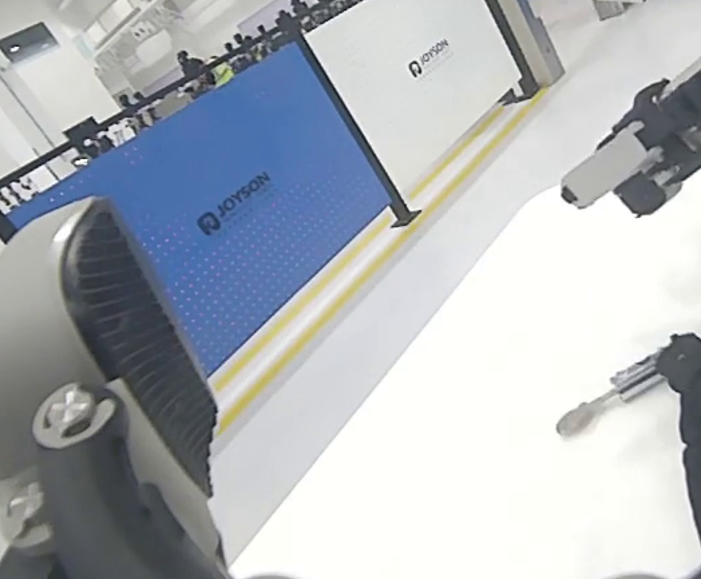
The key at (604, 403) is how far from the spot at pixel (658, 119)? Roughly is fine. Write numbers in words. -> twenty centimetres
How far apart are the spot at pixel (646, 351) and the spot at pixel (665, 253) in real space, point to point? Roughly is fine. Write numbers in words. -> eleven centimetres
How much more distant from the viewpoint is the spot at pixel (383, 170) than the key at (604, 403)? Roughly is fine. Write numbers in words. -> two hundred seventy-one centimetres
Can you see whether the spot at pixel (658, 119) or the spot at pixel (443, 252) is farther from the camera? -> the spot at pixel (443, 252)
